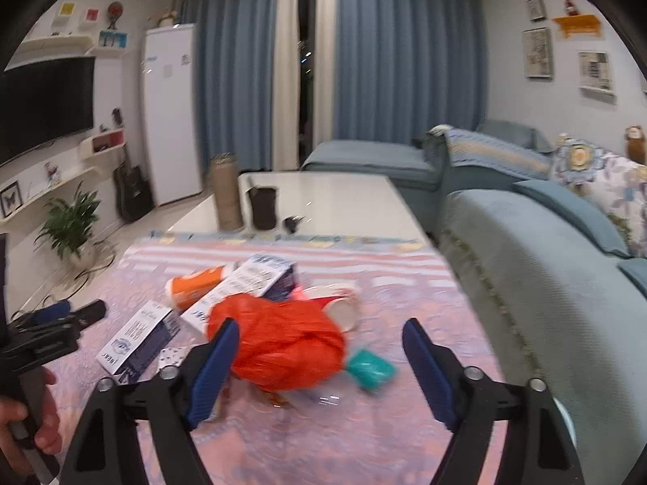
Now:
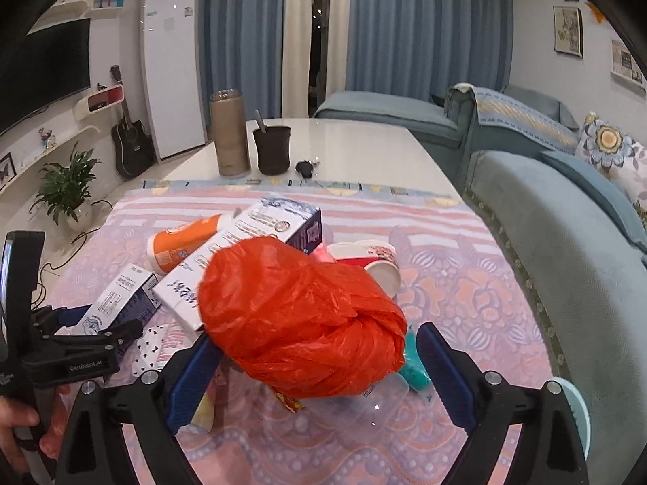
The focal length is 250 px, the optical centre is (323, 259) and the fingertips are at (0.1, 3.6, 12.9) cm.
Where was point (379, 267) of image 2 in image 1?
[339, 304]
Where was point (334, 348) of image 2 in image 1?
[287, 355]
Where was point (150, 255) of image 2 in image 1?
[167, 295]
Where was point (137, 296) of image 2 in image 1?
[159, 326]
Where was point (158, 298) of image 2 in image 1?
[179, 325]
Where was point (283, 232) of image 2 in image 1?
[267, 280]
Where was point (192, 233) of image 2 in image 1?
[203, 279]
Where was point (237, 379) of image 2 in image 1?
[236, 384]
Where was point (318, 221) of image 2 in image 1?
[292, 272]
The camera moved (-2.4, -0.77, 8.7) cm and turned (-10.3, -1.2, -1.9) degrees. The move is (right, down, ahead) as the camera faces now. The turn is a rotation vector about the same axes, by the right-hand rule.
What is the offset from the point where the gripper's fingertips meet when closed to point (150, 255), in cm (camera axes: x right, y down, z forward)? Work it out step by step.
In image 1: (167, 295)
Lens distortion: too large to triangulate
Depth by eye ≈ 23.4 cm
Right of the camera ≈ -19.6 cm
Down from the camera ≈ -0.6 cm
Offset = (right, down, depth) - fingertips = (-19.6, -0.6, 23.4) - (0.1, 3.6, 12.9) = (-19.7, -4.2, 10.5) cm
Between the fingers? no
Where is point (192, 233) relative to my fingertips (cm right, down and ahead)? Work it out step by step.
In image 1: (203, 279)
Lens distortion: significant, but it mostly cancels in the depth
With the camera's turn undone = (203, 279) rotated by (10.3, 1.2, 1.9) degrees = (209, 230)
Shift in x = 209 - 192 = 17 px
Pixels from centre = 209 - 323 = -114 px
Depth = (focal length * move right - pixels from centre * move ahead) / shift = (250 * (-2.4) - (-114) * 8.7) / 17 = (-600 - (-991.8)) / 17 = 391.8 / 17 = 23.0 cm
Right of the camera ≈ -13.3 cm
Down from the camera ≈ -2.7 cm
Offset = (right, down, depth) - fingertips = (-13.3, -2.7, 23.0) - (0.1, 3.6, 12.9) = (-13.4, -6.3, 10.1) cm
Between the fingers? no
